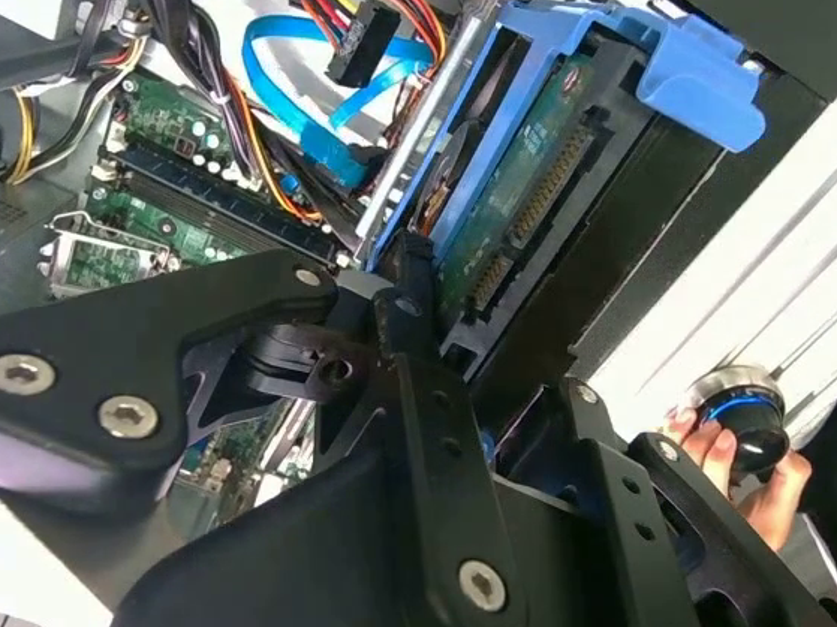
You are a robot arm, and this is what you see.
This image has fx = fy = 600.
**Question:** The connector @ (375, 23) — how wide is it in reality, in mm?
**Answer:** 12 mm

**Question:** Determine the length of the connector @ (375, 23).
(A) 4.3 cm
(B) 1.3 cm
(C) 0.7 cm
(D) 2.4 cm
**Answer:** D

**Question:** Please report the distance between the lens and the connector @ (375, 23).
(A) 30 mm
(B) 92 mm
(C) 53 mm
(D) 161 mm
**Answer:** D

